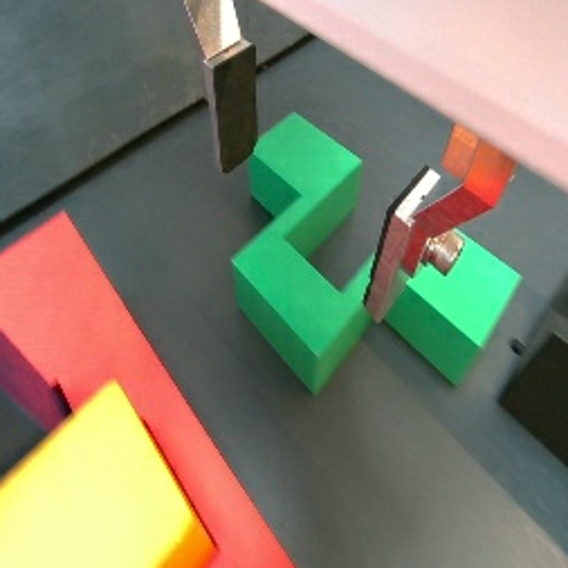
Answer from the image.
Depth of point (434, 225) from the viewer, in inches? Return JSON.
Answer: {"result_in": 3.8}
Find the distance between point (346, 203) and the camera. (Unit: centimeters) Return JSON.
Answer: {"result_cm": 23.3}
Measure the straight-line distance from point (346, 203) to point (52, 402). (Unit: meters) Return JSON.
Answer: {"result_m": 0.183}
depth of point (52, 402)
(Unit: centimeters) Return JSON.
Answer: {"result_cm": 10.6}
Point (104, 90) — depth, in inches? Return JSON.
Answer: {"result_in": 10.2}
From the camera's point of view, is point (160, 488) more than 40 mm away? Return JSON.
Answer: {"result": true}
